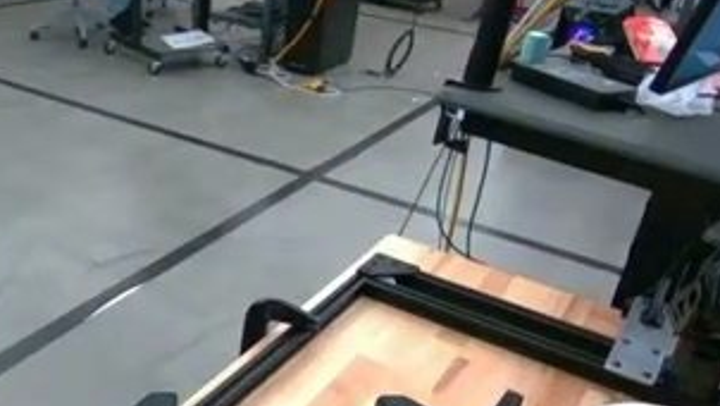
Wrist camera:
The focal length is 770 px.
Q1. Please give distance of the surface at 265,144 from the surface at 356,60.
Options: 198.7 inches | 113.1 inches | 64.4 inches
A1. 64.4 inches

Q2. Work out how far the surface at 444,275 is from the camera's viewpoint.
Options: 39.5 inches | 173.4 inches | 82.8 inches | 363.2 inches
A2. 39.5 inches

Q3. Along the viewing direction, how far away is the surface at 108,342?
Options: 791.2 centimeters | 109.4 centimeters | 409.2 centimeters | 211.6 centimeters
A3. 211.6 centimeters

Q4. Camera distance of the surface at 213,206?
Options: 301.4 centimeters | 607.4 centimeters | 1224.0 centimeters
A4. 301.4 centimeters

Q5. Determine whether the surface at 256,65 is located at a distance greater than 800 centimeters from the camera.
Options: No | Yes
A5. No

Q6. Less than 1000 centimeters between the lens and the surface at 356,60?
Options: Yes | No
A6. Yes

